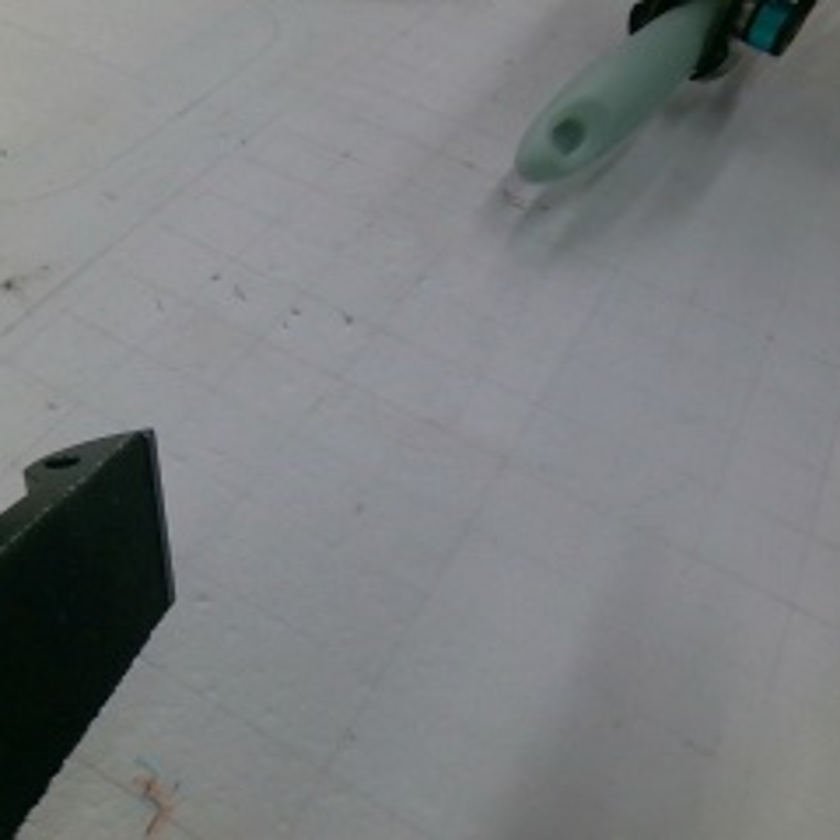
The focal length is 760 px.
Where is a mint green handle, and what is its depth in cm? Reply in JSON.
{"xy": [628, 82], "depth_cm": 23.8}
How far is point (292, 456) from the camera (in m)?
0.178
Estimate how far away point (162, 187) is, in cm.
22.7
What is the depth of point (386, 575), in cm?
16.4
